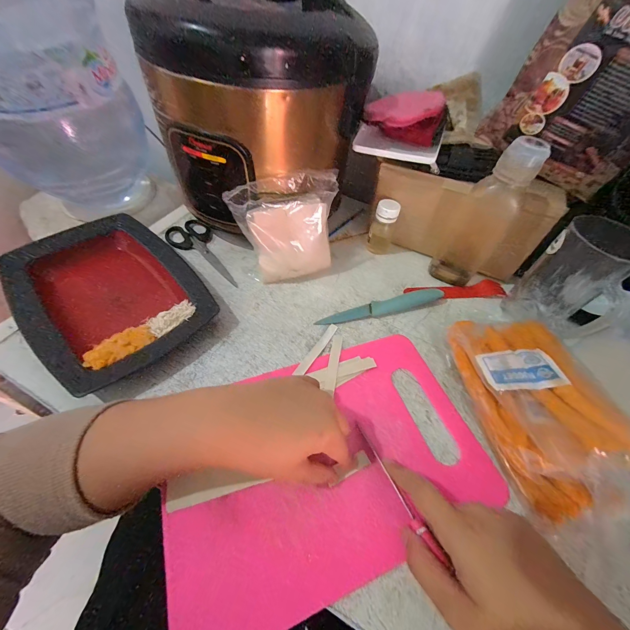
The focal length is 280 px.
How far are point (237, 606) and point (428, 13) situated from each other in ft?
2.234

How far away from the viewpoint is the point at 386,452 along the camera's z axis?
0.897ft

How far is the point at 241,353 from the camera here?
32.7 centimetres

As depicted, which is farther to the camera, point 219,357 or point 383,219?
point 383,219

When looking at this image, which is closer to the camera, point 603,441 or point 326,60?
point 603,441

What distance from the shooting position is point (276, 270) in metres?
0.379

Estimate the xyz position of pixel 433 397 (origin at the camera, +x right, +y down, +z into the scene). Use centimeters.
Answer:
(13.2, 9.2, 31.4)

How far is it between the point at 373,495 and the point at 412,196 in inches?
14.69

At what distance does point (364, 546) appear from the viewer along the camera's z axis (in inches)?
9.11

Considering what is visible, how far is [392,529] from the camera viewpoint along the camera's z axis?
237 millimetres

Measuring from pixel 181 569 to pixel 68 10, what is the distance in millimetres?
648

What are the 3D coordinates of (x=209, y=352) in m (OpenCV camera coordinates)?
(-0.121, 0.043, 0.325)

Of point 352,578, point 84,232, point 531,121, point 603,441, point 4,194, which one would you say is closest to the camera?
point 352,578

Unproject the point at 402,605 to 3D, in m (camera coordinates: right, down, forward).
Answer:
(0.066, 0.219, 0.213)

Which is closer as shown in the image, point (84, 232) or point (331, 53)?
point (331, 53)

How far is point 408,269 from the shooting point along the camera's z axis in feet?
1.453

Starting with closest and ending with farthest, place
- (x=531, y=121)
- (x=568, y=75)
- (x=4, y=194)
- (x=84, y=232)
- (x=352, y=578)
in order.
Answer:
(x=352, y=578)
(x=568, y=75)
(x=531, y=121)
(x=84, y=232)
(x=4, y=194)

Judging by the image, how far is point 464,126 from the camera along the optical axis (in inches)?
16.48

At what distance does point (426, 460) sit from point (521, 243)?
30.4 cm

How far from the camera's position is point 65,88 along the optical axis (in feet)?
1.269

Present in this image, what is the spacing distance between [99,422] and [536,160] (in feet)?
1.500

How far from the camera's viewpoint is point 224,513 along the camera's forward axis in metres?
0.235

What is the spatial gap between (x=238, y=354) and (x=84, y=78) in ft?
1.510
